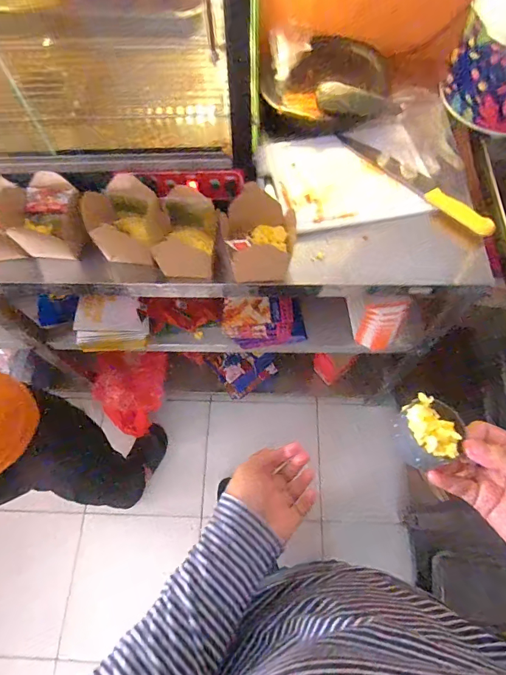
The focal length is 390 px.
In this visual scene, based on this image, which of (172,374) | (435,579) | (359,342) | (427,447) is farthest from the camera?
(172,374)

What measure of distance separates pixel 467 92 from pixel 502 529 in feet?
2.889

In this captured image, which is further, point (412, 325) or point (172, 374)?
point (172, 374)

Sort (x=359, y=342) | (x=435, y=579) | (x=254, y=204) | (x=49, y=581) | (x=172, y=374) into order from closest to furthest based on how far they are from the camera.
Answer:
(x=254, y=204) < (x=359, y=342) < (x=435, y=579) < (x=172, y=374) < (x=49, y=581)

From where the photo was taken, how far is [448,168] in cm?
81.7

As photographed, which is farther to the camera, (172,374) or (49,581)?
(49,581)

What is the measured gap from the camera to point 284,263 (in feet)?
2.178

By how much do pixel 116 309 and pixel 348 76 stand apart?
0.767 metres

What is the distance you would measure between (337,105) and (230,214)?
1.262ft

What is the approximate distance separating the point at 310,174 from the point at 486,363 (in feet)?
1.830

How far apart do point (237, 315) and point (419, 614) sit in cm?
71.2

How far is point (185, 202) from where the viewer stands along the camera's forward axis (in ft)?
2.296

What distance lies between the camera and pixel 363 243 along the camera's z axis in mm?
755

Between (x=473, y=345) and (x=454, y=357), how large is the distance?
0.234ft

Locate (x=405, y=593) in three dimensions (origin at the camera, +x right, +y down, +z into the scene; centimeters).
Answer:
(13.9, 23.4, 35.8)

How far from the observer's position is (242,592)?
1.117 feet

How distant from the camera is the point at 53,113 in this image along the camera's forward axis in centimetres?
72.8

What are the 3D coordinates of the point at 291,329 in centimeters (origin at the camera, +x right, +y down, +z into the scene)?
(9.4, -1.9, 96.1)

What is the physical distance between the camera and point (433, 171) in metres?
0.818

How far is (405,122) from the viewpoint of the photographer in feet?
2.952

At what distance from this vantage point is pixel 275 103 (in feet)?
2.903

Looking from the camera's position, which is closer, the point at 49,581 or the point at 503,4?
the point at 503,4

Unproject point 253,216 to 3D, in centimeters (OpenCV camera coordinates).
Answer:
(0.2, -21.7, 70.7)
